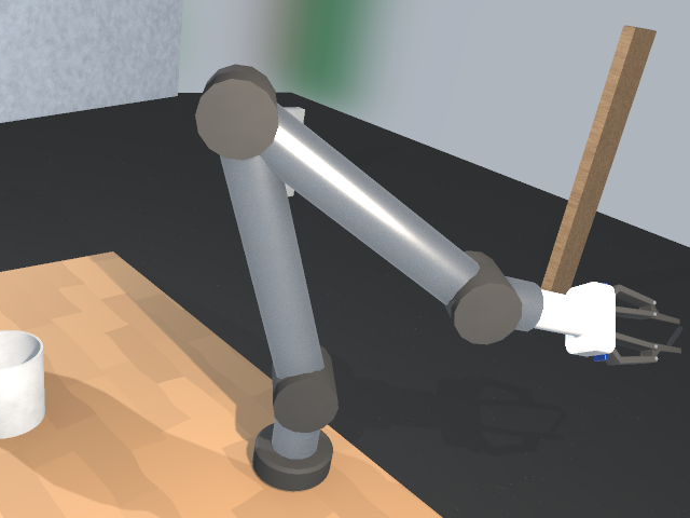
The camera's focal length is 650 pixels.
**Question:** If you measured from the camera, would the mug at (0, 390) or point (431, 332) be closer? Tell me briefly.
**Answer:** the mug at (0, 390)

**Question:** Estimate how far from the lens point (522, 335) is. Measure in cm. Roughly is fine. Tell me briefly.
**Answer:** Roughly 276 cm from the viewpoint.

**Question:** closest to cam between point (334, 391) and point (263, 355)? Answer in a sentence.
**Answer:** It's point (334, 391).

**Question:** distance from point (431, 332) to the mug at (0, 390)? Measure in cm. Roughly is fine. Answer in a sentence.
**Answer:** It's about 201 cm.

